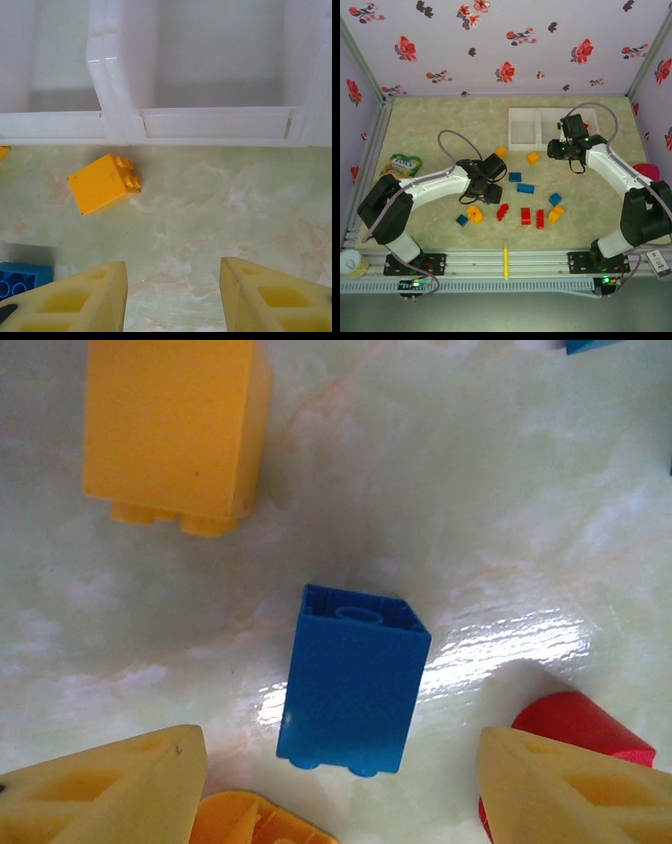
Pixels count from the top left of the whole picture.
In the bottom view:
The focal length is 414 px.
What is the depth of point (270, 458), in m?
0.116
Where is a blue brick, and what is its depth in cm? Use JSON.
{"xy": [352, 692], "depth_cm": 9.8}
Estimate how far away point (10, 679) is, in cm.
12.9
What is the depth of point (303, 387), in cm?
11.2
